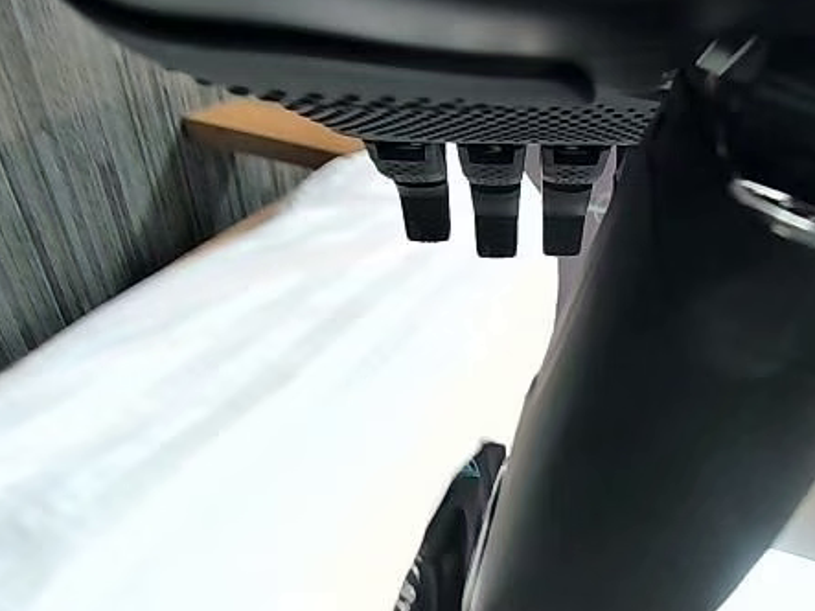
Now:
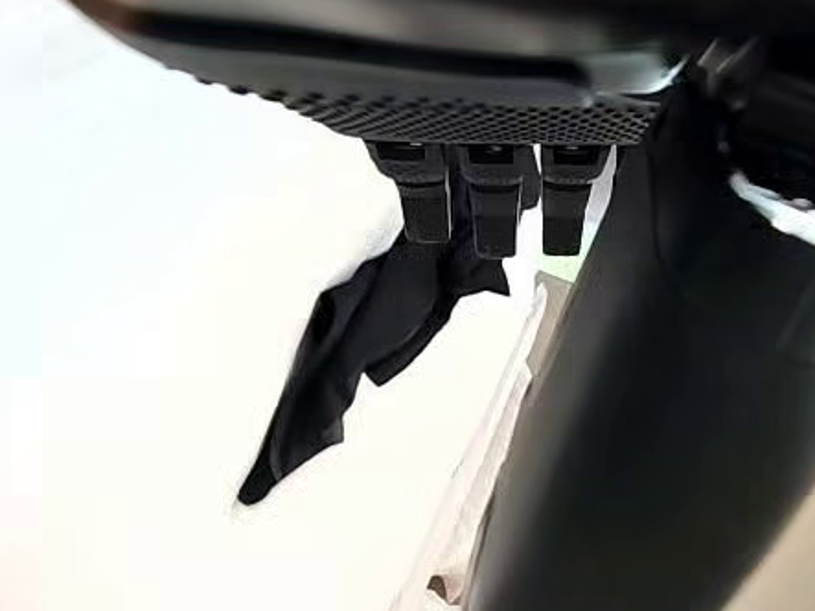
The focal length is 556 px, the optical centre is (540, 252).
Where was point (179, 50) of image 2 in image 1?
on the gripper
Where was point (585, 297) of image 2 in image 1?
on the gripper
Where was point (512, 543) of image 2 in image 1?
on the gripper
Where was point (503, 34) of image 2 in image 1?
on the gripper
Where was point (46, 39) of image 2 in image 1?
[149, 517]
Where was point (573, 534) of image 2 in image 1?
on the gripper
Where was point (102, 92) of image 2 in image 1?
[185, 561]
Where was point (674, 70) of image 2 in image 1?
on the gripper
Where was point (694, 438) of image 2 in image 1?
on the gripper
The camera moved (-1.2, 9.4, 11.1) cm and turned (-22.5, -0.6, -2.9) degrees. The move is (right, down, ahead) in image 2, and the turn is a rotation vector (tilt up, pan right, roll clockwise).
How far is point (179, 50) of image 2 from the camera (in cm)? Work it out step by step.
In image 1: it moves with the camera, so can't triangulate
Depth: about 5.7 cm
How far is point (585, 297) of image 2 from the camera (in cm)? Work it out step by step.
In image 1: it moves with the camera, so can't triangulate
Depth: about 6.4 cm
